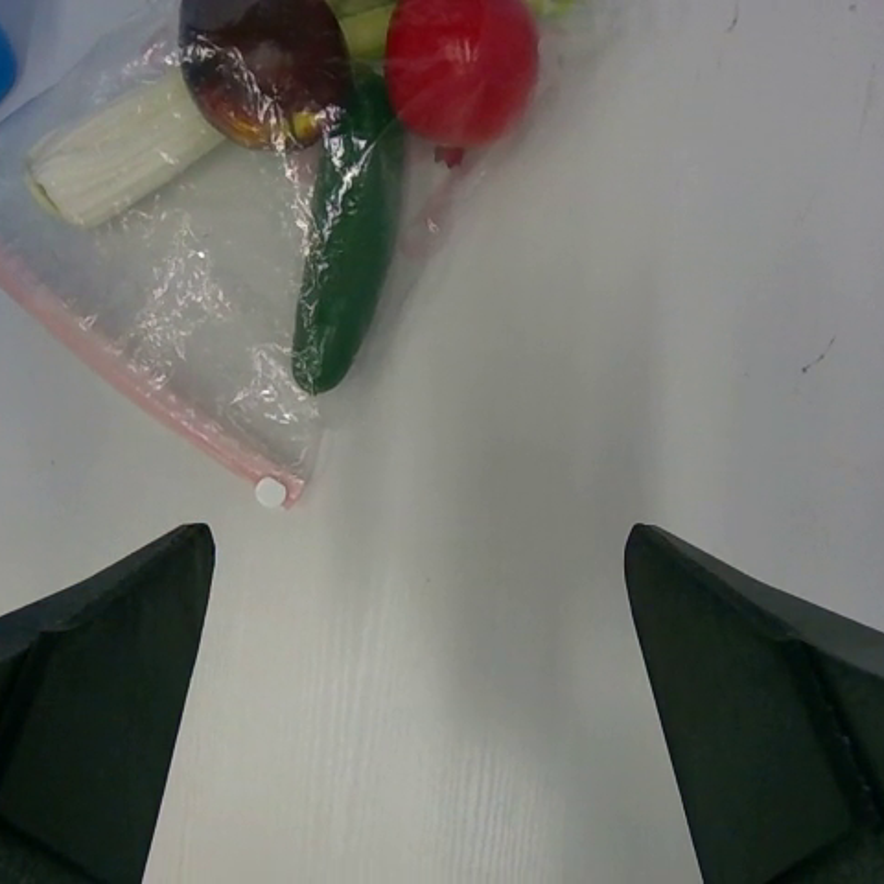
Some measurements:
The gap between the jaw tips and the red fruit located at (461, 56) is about 26 centimetres.
